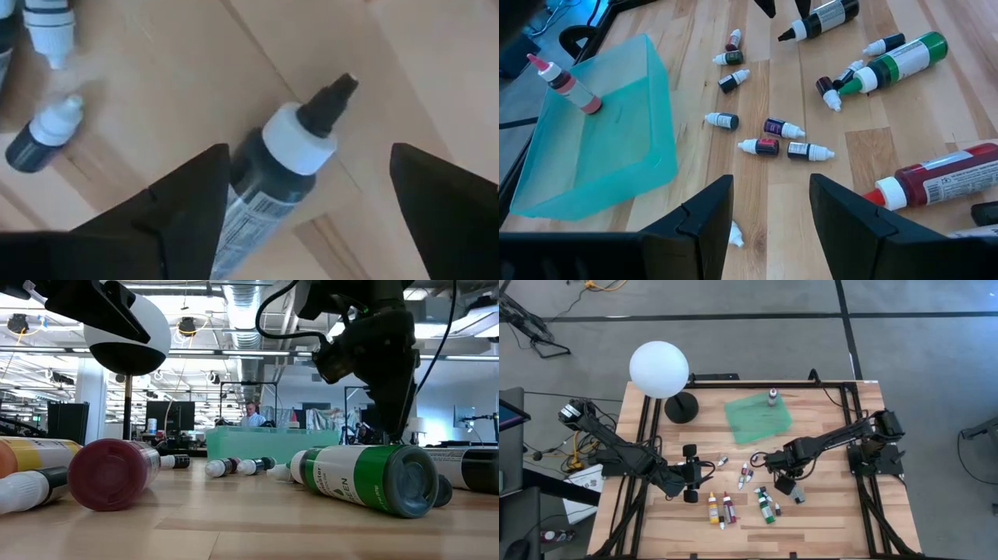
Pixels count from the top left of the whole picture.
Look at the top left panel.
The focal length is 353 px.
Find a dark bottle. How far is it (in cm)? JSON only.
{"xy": [275, 169], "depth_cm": 13.2}
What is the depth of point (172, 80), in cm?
15.8
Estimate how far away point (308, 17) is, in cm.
14.0
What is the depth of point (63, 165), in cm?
18.7
